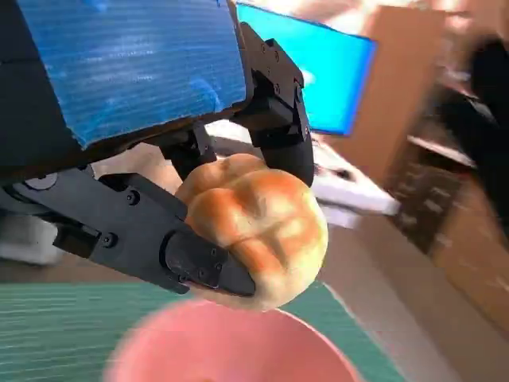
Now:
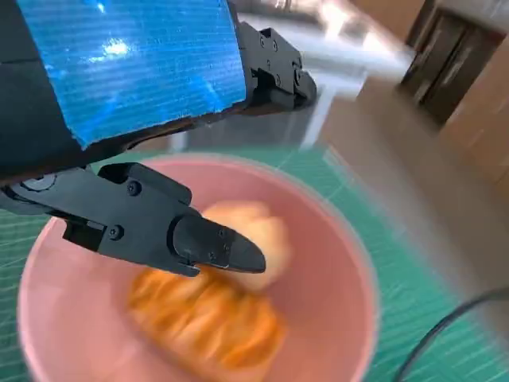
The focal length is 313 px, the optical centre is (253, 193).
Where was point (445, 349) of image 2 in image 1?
out of view
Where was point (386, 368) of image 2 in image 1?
out of view
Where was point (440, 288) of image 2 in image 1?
out of view
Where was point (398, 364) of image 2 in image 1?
out of view
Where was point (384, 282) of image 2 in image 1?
out of view
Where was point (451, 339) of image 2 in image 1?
out of view
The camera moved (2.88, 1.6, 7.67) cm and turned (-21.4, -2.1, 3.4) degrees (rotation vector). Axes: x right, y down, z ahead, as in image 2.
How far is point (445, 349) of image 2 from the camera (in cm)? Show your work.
Same point in image 1: out of view, so can't triangulate
Depth ≈ 26.5 cm
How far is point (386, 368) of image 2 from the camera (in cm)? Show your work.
Same point in image 1: out of view, so can't triangulate
Depth ≈ 24.6 cm
